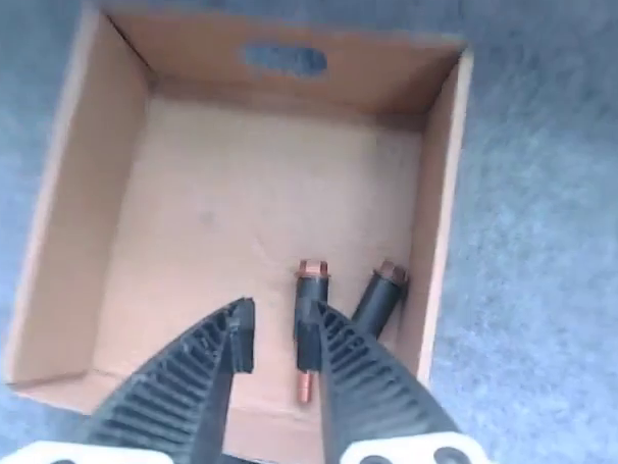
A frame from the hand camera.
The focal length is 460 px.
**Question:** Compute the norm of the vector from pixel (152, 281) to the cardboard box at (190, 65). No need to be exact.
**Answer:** approx. 5 in

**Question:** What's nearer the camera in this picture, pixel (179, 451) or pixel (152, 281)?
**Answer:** pixel (179, 451)

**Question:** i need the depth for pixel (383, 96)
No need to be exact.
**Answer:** approx. 11 in

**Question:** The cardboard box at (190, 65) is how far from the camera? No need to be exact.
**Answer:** approx. 11 in

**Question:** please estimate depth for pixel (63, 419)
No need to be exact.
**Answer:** approx. 11 in

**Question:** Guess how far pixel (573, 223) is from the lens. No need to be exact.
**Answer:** approx. 11 in

